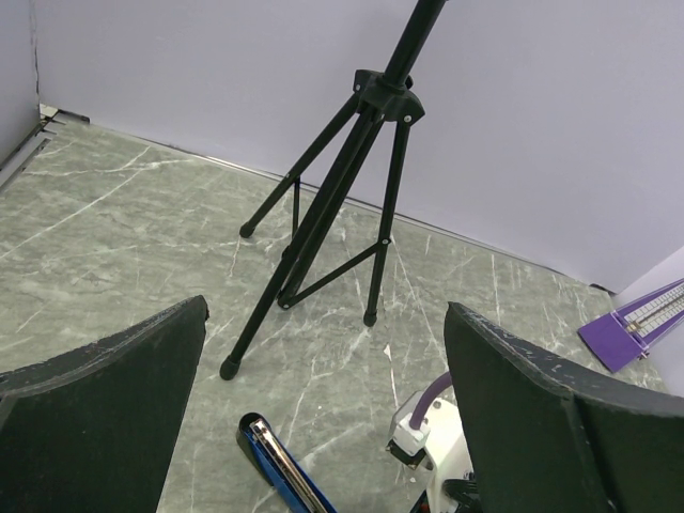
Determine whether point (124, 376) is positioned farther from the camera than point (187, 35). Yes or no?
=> no
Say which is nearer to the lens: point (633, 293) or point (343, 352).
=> point (343, 352)
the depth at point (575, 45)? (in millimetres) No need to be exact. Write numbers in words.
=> five hundred eighty-nine millimetres
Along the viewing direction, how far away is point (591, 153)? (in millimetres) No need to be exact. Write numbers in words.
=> seven hundred thirteen millimetres
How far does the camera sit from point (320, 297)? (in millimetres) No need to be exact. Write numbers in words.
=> five hundred eighty-three millimetres
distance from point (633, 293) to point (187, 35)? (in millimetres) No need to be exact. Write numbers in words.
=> one thousand twenty-six millimetres
